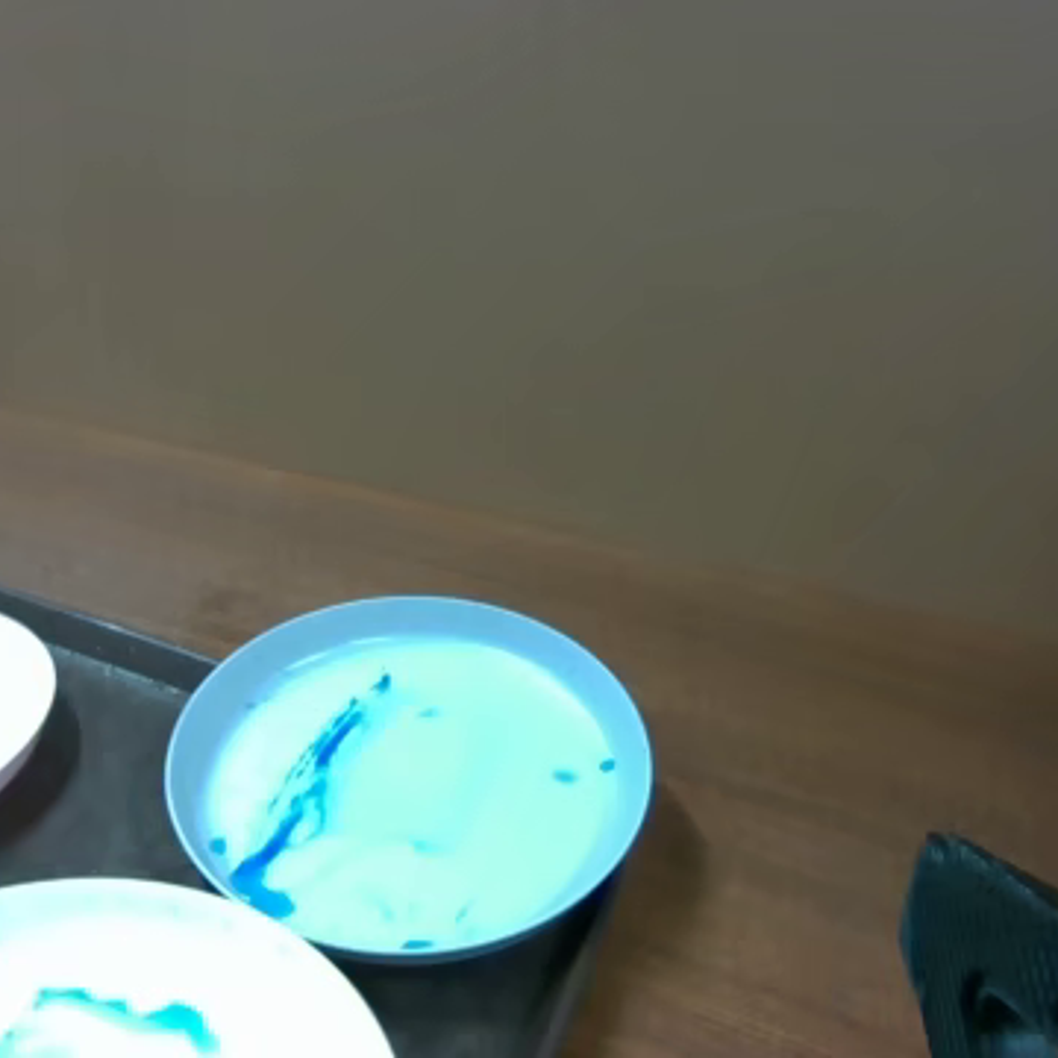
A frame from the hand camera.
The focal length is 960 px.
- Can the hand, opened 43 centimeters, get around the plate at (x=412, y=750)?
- Yes.
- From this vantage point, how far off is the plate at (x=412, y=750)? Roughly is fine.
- 39 centimeters.
